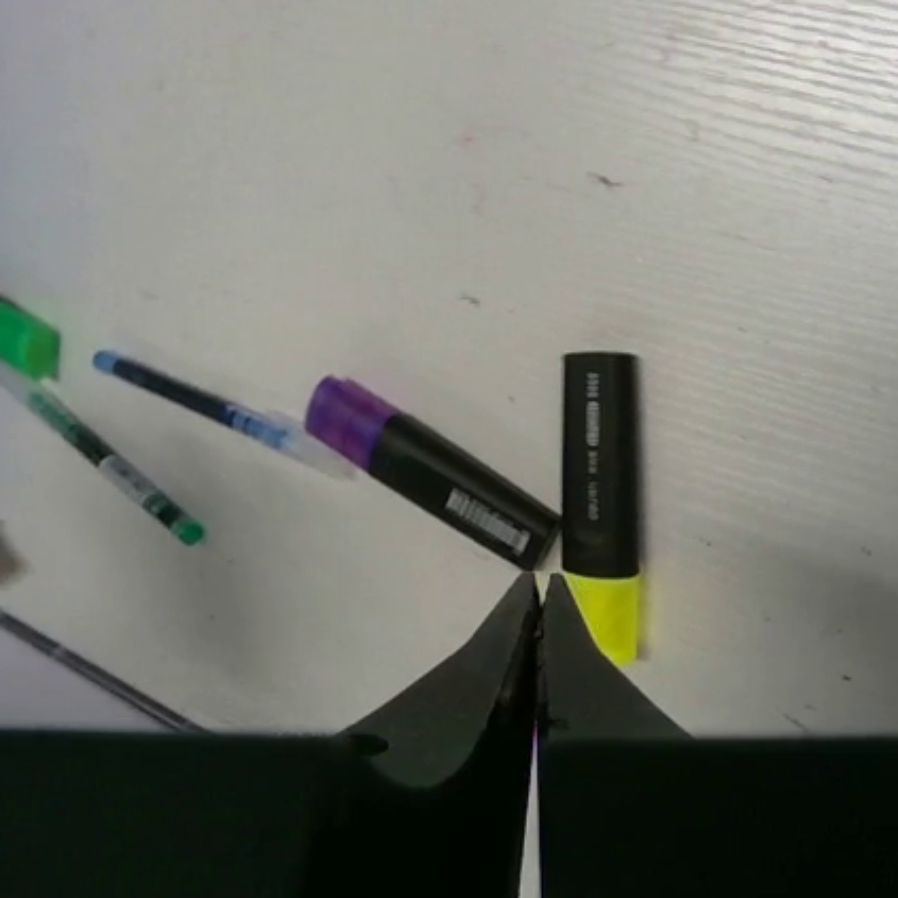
Q1. Between the purple marker @ x=351, y=421 and the green-ended marker @ x=39, y=400, what's closest to the camera?
A1. The purple marker.

Q2. What is the real-world size of the purple marker @ x=351, y=421 at its longest? Roughly is fine.
A2. Roughly 11 cm.

Q3. Estimate the true distance between the yellow-ended marker @ x=601, y=423 and the green-ended marker @ x=39, y=400. Roughly is fine.
A3. Roughly 30 cm.

